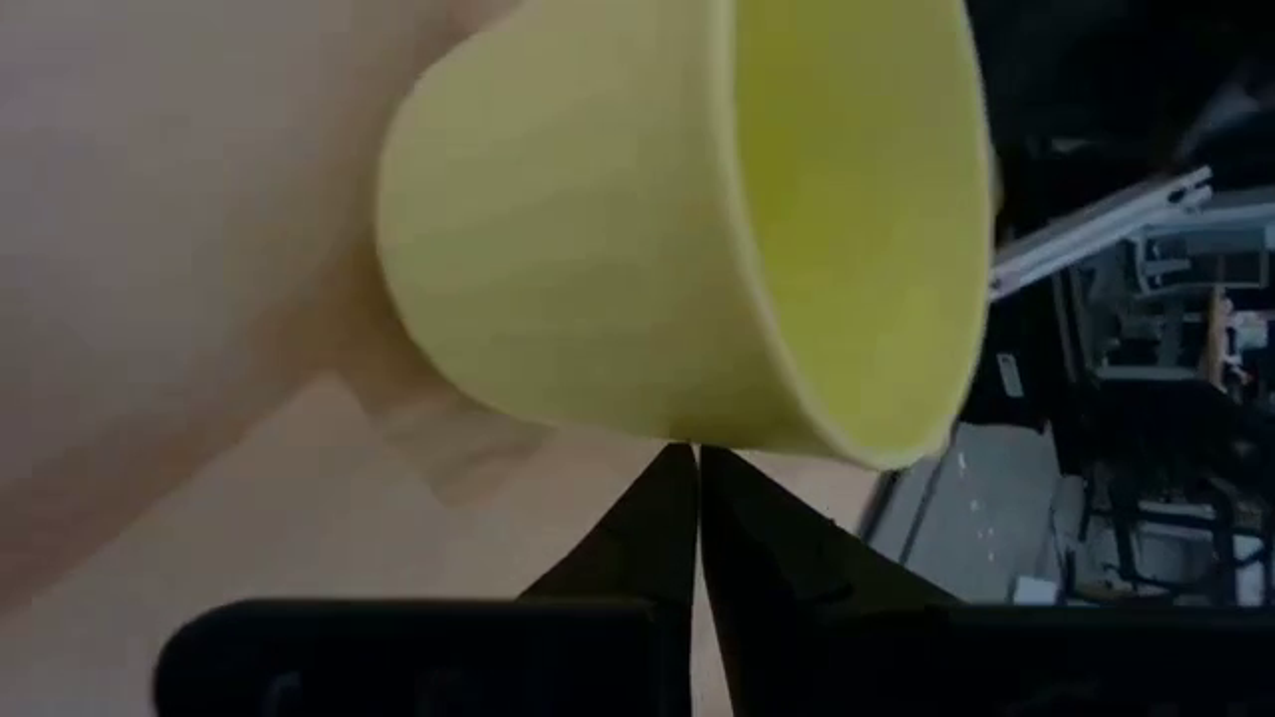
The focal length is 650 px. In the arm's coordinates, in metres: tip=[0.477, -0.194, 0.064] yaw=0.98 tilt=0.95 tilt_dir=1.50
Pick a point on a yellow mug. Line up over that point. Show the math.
Yellow mug: at (684, 202)
Where the gripper would land: (481, 460)
Offset right in the picture ≈ -0.034 m (measured parallel to the ground, though from here the point appears right of the landing spot)
Offset up in the picture ≈ 0.035 m
Picture right, in the arm's axes = (cos(yaw), sin(yaw)) = (cos(0.98), sin(0.98)) = (0.557, 0.830)
Picture up, in the arm's axes = (-sin(yaw), cos(yaw)) = (-0.830, 0.557)
Move = offset right × picture right + offset up × picture up = -0.034 × (0.557, 0.830) + 0.035 × (-0.830, 0.557) = (-0.048, -0.009) m
Target = tip + move = (0.477, -0.194) + (-0.048, -0.009) = (0.429, -0.203) m
Length of the move = √((-0.048)² + (-0.009)²) = 0.049 m
Lined up already (within 0.02 m)? 0.049 ≥ 0.02, so no
